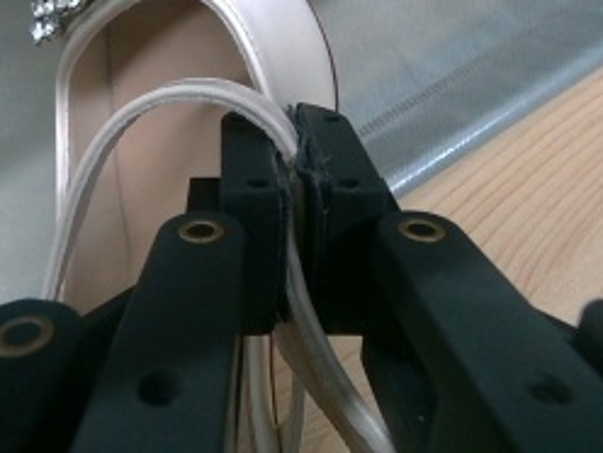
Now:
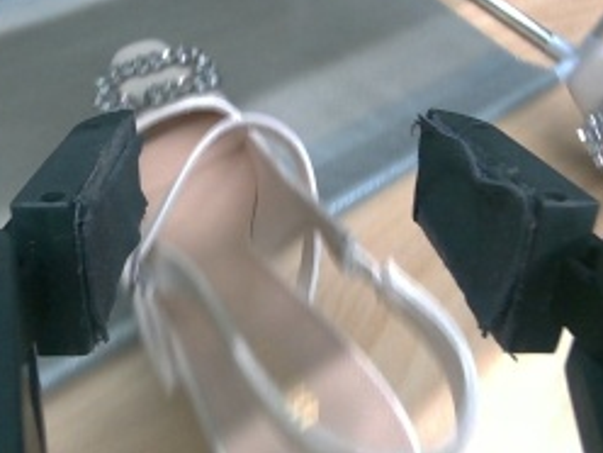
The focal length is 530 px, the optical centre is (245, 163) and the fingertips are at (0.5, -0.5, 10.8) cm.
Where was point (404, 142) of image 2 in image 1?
[556, 44]
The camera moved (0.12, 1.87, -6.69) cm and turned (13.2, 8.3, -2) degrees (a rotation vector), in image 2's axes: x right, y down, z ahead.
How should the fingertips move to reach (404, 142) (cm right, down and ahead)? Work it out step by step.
Match in image 1: (556, 44)
Lens distortion: small
Without the rotation = (556, 44) rotated by (-13.2, -8.3, 2) degrees = (456, 181)
Shift in x = 456 - 404 = 52 px
Pixels from centre = 456 - 245 = 211 px
Depth = (focal length · move right - pixels from centre · move ahead) / shift = (530 · 0.12 - 211 · (-6.69)) / 52 = (63.6 - (-1411.59)) / 52 = 1475.19 / 52 = 28.4 cm
Right of the camera = (x - centre x) · depth / focal length = (404 - 245) · 28.4 / 530 = 8.5 cm
Down from the camera = (y - centre y) · depth / focal length = (142 - 163) · 28.4 / 530 = -1.1 cm
Offset = (right, down, depth) - fingertips = (8.5, -1.1, 28.4) - (0.5, -0.5, 10.8) = (8.0, -0.6, 17.6) cm
Is that point where the fingertips would close? no
